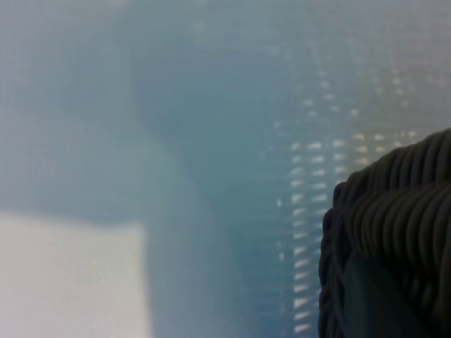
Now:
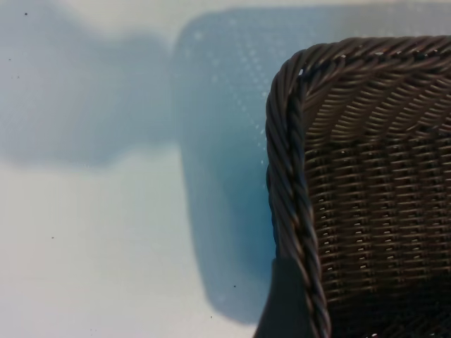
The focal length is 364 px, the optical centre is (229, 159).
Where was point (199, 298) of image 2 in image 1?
out of view
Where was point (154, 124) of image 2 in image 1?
[135, 149]
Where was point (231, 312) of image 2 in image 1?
out of view
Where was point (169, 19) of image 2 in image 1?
out of view
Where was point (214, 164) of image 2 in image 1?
[233, 219]
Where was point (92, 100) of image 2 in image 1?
[21, 101]
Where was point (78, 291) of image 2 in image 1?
out of view
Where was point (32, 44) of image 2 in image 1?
out of view
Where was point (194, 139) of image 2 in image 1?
[203, 176]
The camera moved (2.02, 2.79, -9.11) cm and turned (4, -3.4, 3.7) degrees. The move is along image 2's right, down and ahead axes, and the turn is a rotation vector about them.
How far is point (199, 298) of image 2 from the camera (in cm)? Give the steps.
Same point in image 1: out of view, so can't triangulate
Estimated depth: about 21.3 cm
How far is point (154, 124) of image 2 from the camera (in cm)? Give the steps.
Same point in image 1: (135, 149)
Lens distortion: small
With the camera's turn undone = (135, 149) rotated by (-4, 3.4, -3.7) degrees = (158, 180)
Disparity in y = 180 - 124 = 56 px
Pixels from centre = 180 - 159 = 21 px
Depth = (focal length * move down - pixels from centre * move ahead) / disparity = (364 * 2.79 - 21 * (-9.11)) / 56 = (1015.56 - (-191.31)) / 56 = 1206.87 / 56 = 21.6 cm
